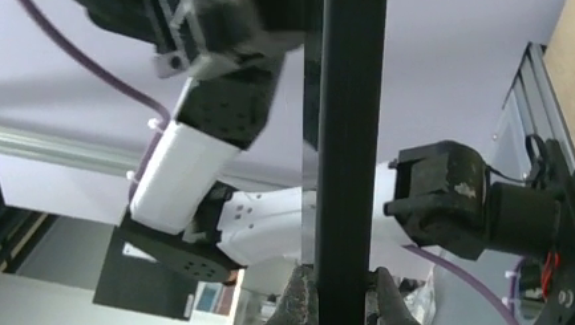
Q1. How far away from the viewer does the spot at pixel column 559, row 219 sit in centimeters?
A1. 47.2 cm

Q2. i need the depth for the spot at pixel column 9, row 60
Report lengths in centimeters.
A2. 85.4 cm

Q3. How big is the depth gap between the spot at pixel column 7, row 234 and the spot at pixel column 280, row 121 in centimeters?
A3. 271.9 cm

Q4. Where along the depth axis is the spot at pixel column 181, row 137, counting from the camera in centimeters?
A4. 44.2 cm

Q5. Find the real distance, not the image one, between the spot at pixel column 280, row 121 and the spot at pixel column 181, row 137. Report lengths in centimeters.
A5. 38.9 cm

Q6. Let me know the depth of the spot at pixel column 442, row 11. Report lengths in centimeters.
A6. 68.8 cm

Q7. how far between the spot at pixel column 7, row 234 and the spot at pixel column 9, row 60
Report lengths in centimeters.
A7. 302.0 cm

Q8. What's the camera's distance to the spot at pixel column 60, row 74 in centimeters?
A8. 85.4 cm

